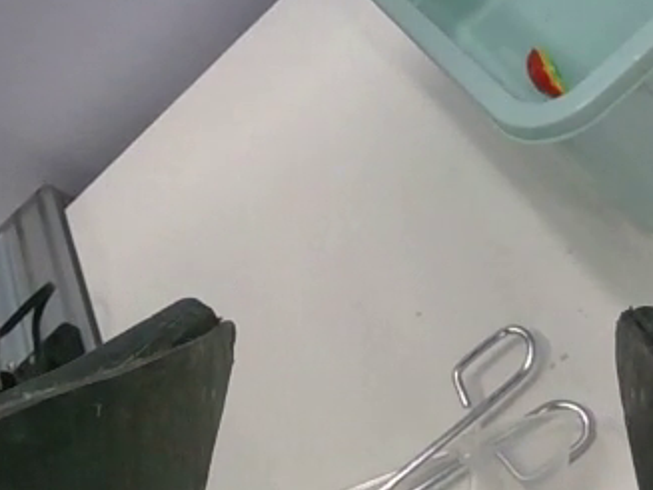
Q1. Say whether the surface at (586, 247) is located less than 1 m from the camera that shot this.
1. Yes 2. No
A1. 1

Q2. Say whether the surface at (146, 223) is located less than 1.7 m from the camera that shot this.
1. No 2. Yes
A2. 2

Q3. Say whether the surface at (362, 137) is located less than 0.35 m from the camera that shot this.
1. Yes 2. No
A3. 2

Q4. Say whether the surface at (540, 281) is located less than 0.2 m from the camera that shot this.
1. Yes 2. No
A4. 2

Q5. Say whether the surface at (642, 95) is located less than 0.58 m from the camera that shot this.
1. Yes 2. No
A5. 1

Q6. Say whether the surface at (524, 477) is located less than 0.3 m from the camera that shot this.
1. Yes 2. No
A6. 2

